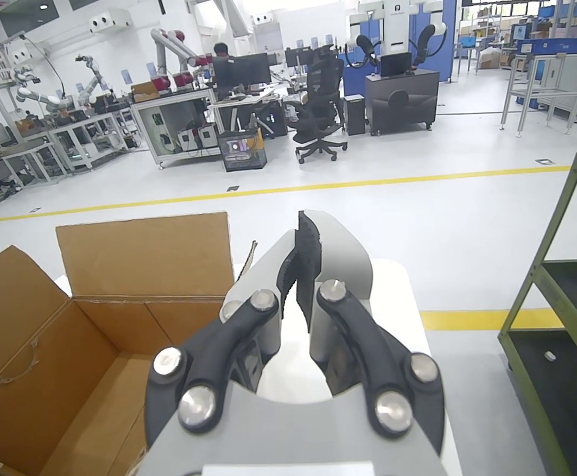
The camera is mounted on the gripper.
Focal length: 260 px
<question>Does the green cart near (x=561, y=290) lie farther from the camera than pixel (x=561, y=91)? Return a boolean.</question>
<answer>False</answer>
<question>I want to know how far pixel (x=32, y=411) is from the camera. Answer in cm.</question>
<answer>Maybe 35.8 cm.</answer>
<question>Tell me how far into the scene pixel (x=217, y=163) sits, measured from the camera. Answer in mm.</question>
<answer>I'd estimate 3593 mm.</answer>
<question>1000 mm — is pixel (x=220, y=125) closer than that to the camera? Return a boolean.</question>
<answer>False</answer>
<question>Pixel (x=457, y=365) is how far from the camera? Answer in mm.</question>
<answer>Depth: 922 mm.</answer>
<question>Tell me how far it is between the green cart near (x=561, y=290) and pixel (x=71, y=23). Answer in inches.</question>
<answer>Just about 292.2 in.</answer>
